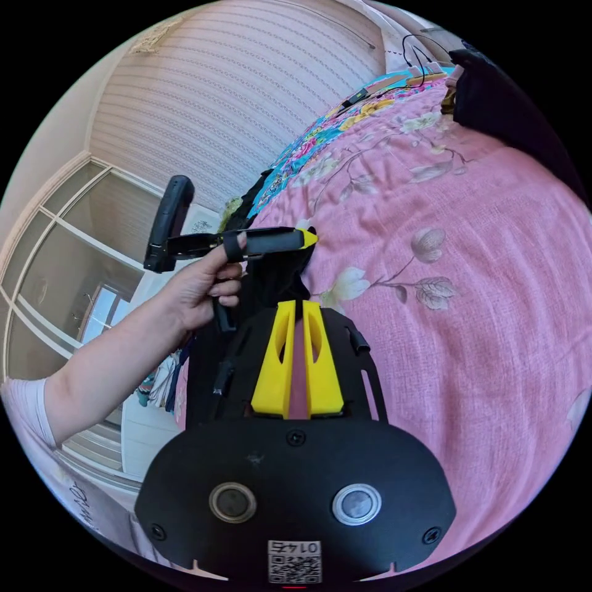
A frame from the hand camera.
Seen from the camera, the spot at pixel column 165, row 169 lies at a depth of 150.3 cm.
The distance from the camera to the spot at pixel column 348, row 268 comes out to 21.0 cm.
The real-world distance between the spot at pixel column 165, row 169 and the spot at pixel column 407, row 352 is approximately 294.4 cm.
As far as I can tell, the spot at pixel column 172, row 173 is 158.7 cm from the camera.
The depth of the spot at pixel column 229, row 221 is 134.7 cm.
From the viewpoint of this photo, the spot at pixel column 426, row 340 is 11.1 cm away.
